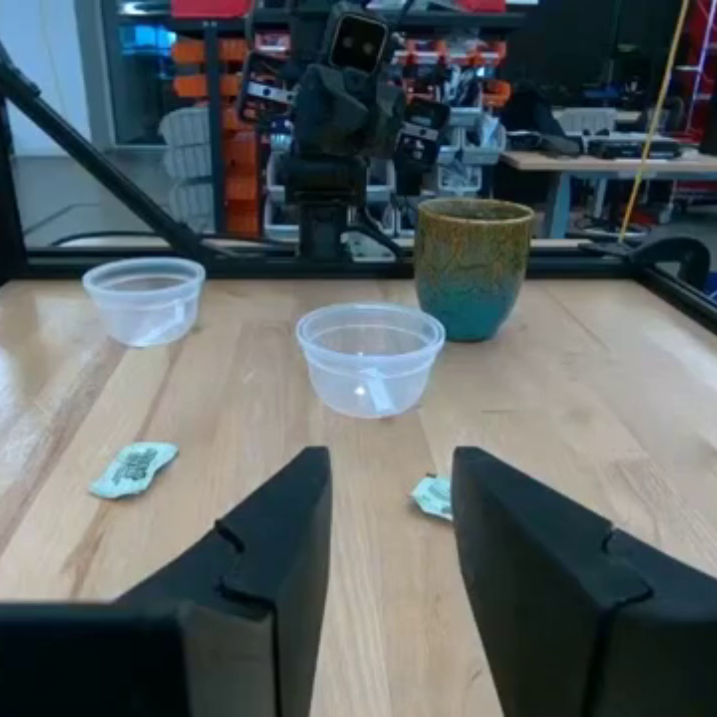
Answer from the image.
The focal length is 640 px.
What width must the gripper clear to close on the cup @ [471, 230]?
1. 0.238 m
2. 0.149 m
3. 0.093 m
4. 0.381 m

3. 0.093 m

